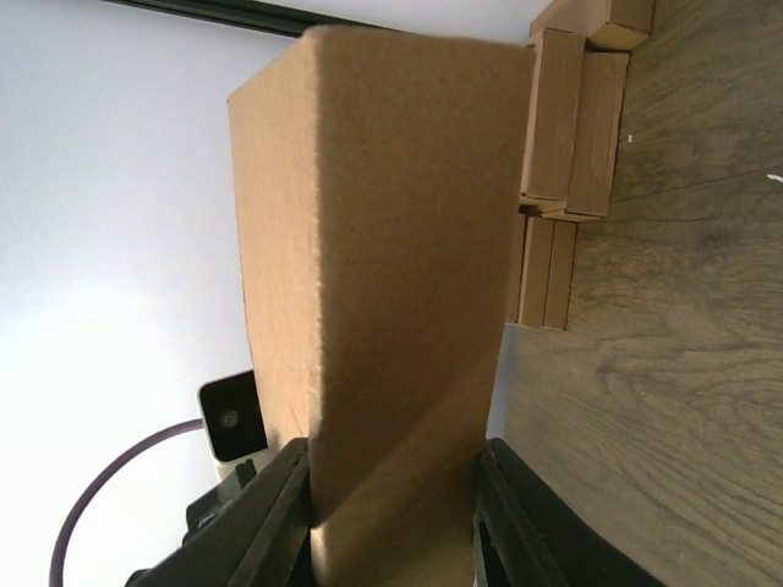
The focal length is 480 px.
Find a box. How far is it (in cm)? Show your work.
Location: (558, 49)
Opposite edges: (546, 200), (559, 30)
Size in pixels = √((559 - 546)² + (200 - 30)²) = 170 px
Actual size ≈ 18.2 cm
Depth = focal length · actual size / size in pixels = 480 · 18.2 / 170 = 51.4 cm
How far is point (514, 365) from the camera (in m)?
0.722
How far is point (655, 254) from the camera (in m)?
0.461
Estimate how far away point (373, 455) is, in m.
0.079
